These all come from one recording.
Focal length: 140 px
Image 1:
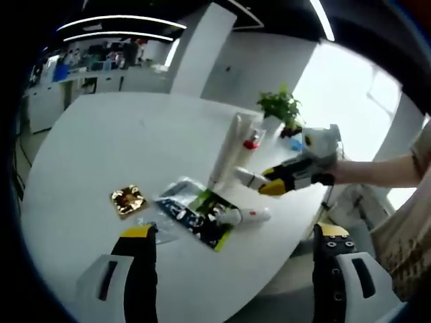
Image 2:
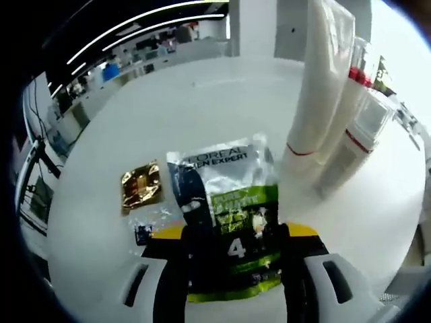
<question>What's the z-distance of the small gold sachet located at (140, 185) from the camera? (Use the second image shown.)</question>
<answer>15.2 cm</answer>
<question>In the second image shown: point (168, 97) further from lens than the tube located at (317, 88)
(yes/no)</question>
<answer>yes</answer>
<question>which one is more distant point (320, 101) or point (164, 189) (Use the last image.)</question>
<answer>point (164, 189)</answer>
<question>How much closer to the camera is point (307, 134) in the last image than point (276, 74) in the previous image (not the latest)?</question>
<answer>203.0 cm</answer>
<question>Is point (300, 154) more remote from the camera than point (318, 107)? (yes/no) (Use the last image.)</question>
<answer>yes</answer>
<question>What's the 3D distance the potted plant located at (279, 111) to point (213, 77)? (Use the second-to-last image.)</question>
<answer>272.1 cm</answer>
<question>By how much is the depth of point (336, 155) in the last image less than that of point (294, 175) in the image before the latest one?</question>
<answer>15.1 cm</answer>
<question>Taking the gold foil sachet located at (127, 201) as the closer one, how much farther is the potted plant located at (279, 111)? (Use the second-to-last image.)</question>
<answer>70.0 cm</answer>
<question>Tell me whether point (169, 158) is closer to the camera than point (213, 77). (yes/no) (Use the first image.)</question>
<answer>yes</answer>
